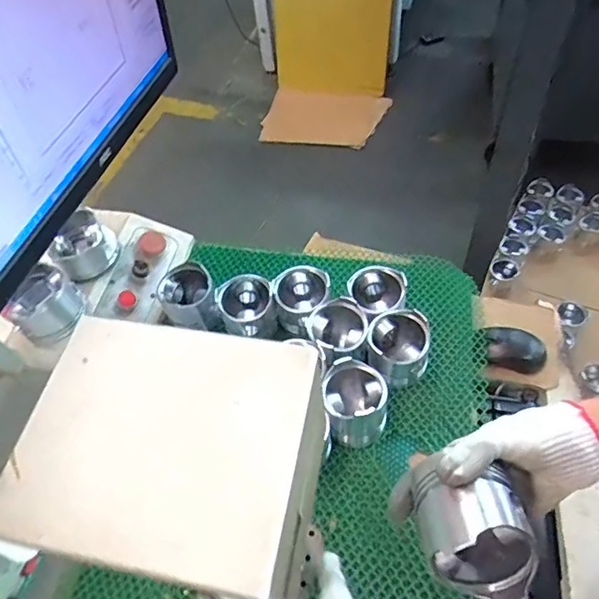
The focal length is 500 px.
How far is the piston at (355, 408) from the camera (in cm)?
59.8
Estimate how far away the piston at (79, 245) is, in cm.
73.1
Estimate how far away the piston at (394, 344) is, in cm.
64.0
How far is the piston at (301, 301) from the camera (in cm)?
68.7
